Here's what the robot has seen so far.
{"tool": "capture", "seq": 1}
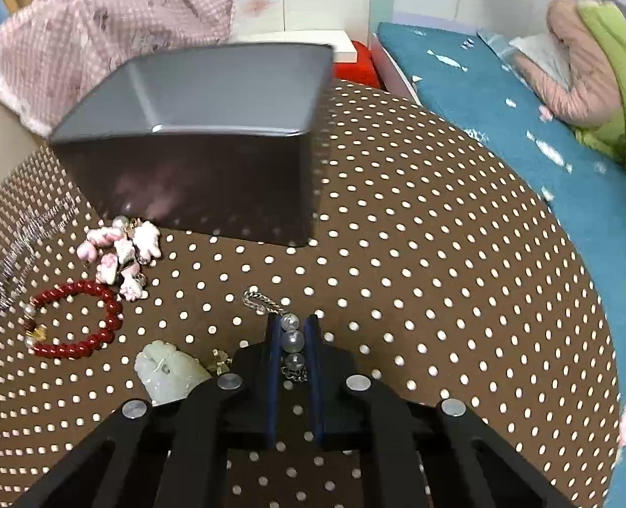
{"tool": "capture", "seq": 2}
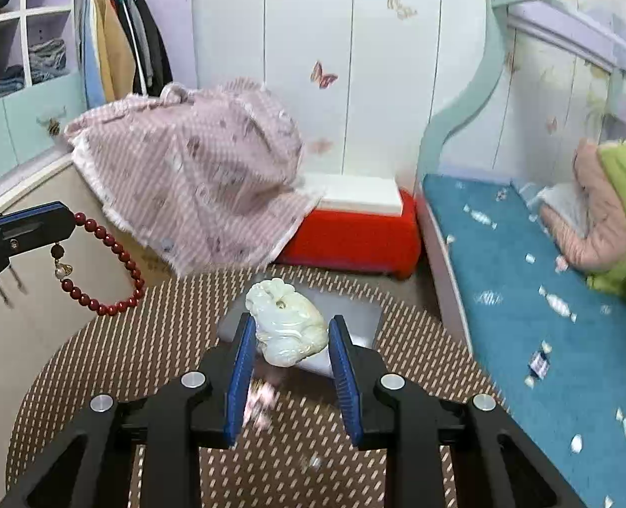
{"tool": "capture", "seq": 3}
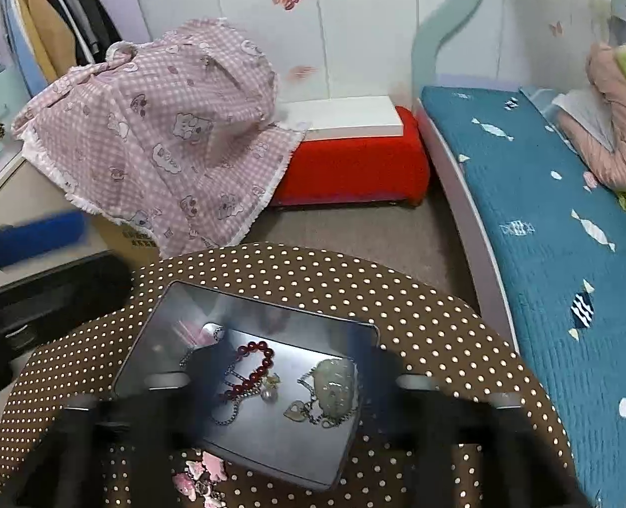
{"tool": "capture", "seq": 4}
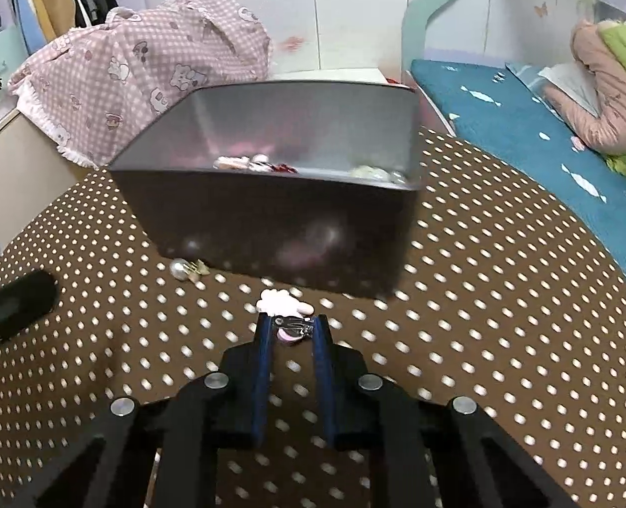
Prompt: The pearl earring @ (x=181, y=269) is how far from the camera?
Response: Estimated at 157 mm.

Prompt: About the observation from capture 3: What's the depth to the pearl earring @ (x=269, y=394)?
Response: Around 205 mm.

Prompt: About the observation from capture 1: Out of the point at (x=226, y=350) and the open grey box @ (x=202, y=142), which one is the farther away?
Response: The point at (x=226, y=350) is more distant.

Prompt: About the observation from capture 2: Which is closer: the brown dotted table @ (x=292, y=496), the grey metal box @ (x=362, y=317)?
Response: The brown dotted table.

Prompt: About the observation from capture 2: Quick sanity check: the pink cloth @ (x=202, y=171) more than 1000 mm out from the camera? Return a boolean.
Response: false

